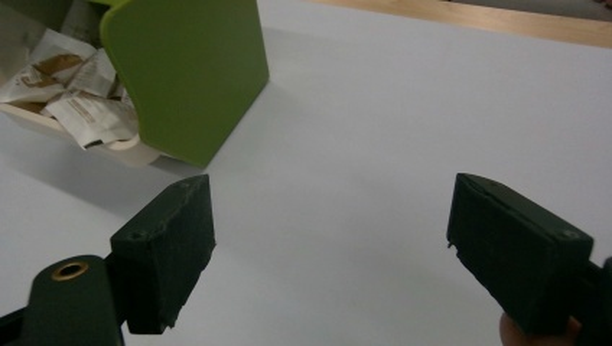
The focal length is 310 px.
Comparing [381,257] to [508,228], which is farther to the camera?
[381,257]

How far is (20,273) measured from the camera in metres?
0.208

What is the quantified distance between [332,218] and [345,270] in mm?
37

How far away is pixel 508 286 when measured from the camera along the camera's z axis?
0.072 metres

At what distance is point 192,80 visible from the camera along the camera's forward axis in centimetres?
20.4

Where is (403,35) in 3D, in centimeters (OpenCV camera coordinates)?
(10.7, -15.0, 34.1)

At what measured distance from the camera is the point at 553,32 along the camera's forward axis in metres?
0.356

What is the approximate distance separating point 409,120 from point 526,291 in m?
0.215

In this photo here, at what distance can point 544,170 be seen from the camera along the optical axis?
0.750ft

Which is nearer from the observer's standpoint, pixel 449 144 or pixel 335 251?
pixel 335 251

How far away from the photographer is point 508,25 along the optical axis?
1.226 ft

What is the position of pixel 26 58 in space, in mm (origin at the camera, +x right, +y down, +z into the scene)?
(-199, -82, 223)

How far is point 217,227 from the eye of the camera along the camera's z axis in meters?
0.218

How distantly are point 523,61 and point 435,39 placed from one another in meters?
0.086

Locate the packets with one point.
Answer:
[68, 90]

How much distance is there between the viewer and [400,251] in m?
0.200

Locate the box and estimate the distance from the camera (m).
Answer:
(189, 71), 0.199 m

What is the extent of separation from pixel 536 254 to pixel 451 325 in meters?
0.132

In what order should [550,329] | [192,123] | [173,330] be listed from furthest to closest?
1. [192,123]
2. [173,330]
3. [550,329]
